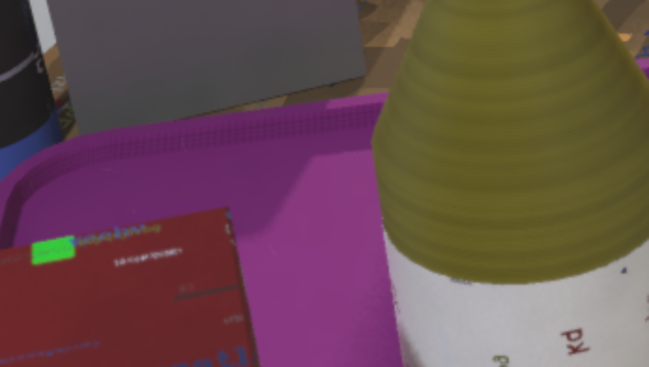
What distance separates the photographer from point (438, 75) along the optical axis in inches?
15.26

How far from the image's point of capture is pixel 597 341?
1.326 ft

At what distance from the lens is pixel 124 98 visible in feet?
2.319

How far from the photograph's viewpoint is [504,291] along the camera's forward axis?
1.298ft

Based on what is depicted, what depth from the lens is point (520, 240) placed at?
38.8 cm

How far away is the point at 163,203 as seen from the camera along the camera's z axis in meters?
0.662

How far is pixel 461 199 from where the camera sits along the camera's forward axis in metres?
0.387

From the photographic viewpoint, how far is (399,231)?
0.406m

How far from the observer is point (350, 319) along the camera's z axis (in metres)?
0.586
